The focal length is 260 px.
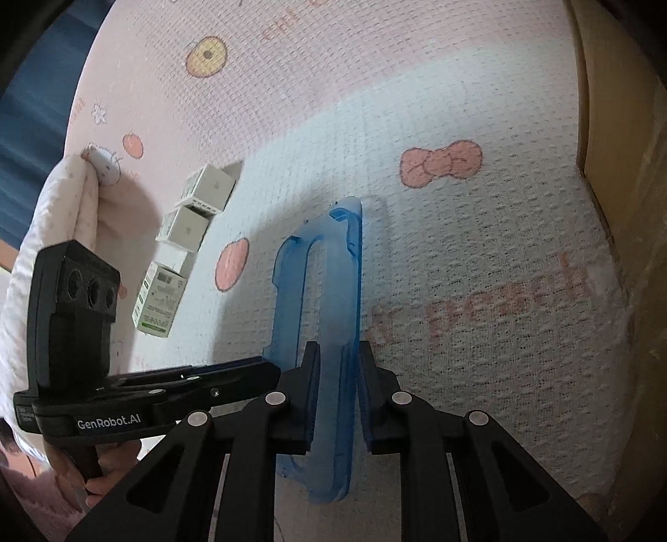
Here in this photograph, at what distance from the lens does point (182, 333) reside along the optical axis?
27.0cm

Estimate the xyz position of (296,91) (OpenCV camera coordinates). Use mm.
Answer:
(-41, -212, 231)

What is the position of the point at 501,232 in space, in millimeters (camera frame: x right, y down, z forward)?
(87, -25, 110)

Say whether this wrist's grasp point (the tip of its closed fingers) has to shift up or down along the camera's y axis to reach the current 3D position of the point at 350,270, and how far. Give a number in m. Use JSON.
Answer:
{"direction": "up", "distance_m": 0.042}

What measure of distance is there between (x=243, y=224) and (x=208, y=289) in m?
0.082

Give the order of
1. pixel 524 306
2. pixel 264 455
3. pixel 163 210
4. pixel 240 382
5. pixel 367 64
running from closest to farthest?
pixel 264 455, pixel 524 306, pixel 240 382, pixel 367 64, pixel 163 210

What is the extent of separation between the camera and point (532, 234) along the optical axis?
9.8 centimetres

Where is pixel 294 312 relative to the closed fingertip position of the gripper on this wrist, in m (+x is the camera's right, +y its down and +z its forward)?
(-0.026, -0.014, 0.043)

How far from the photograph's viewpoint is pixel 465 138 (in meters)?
0.139

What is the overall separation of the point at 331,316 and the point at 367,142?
145 mm

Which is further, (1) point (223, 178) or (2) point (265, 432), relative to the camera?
(1) point (223, 178)

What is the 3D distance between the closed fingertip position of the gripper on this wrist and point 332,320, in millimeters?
24

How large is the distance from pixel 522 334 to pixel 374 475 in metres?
0.099

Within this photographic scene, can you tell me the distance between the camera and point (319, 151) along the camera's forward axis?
0.226 metres

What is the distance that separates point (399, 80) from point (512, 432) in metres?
0.300

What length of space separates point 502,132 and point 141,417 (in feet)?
0.902

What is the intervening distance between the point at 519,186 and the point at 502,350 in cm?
9.1

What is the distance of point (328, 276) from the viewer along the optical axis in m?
0.166

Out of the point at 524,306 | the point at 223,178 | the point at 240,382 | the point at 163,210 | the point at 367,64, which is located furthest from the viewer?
the point at 163,210

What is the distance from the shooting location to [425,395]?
0.107 m

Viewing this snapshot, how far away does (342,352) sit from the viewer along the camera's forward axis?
5.35 inches

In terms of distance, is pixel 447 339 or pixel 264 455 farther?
pixel 447 339

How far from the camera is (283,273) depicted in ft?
0.626

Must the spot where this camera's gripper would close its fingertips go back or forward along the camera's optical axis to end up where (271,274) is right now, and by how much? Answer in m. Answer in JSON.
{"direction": "forward", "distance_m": 0.075}

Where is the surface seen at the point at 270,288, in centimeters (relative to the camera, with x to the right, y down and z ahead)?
(-4.8, 0.7, 19.7)

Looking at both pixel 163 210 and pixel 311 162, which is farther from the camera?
pixel 163 210

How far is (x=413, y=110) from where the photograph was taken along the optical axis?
0.175 m
